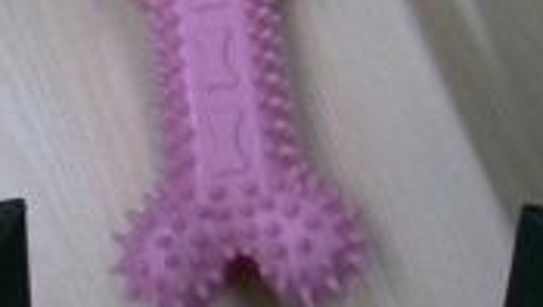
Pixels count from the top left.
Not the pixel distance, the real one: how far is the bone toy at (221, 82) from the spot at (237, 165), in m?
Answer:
0.021 m.
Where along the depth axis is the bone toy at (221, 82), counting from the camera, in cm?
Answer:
15.8 cm.
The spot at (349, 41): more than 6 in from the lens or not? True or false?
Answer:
True.
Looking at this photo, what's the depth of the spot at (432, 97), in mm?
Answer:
186 mm.
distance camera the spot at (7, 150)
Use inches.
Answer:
7.2 in.
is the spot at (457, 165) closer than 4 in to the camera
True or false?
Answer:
False.
